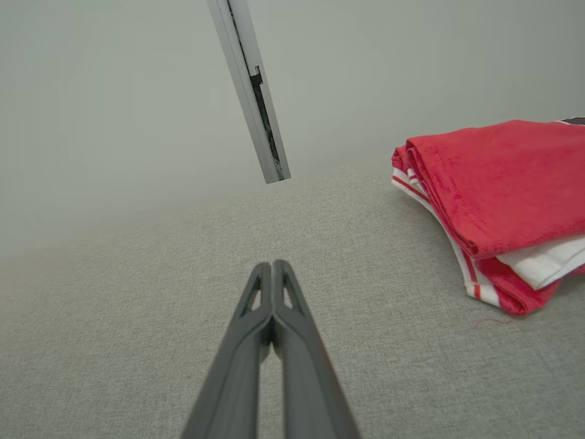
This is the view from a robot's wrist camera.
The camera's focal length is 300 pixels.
The difference in camera distance, the surface at [102, 95] minus the surface at [548, 265], is 0.422 m.
In camera coordinates, the surface at [50, 224] has a depth of 0.765 m.
In this image, the depth of the surface at [580, 208] is roughly 0.192 m.
Seen from the camera, the surface at [507, 309] lies at a depth of 0.186 m.
When the surface at [221, 311] and the surface at [190, 242] are compared by camera distance, the farther is the surface at [190, 242].
